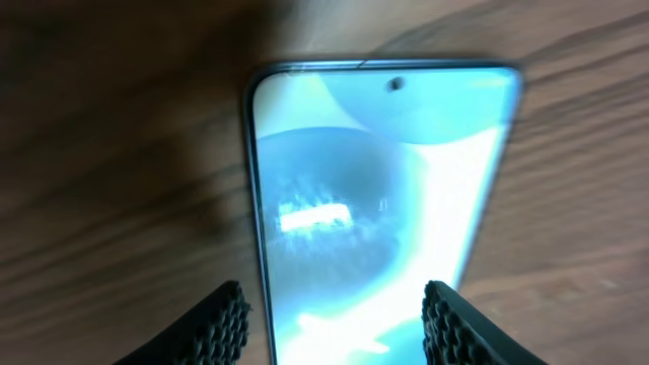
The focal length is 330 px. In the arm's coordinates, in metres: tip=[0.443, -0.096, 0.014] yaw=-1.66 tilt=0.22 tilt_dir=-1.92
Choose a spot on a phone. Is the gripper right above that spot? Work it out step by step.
Phone: pixel (377, 133)
Spot straight below the gripper: (309, 250)
Gap right in the image ≈ 0.020 m
Gap up in the image ≈ 0.042 m
Image right, in the arm's axes = (cos(yaw), sin(yaw)) = (cos(-1.66), sin(-1.66)) = (-0.089, -0.996)
Image up, in the arm's axes = (-sin(yaw), cos(yaw)) = (0.996, -0.089)
Move = gap right × image right + gap up × image up = 0.020 × (-0.089, -0.996) + 0.042 × (0.996, -0.089) = (0.040, -0.024) m
New position = tip + move = (0.443, -0.096) + (0.040, -0.024) = (0.483, -0.120) m
Distance to move = √(0.040² + (-0.024)²) = 0.047 m
Lined up (within 0.02 m)? 0.047 ≥ 0.02, so no
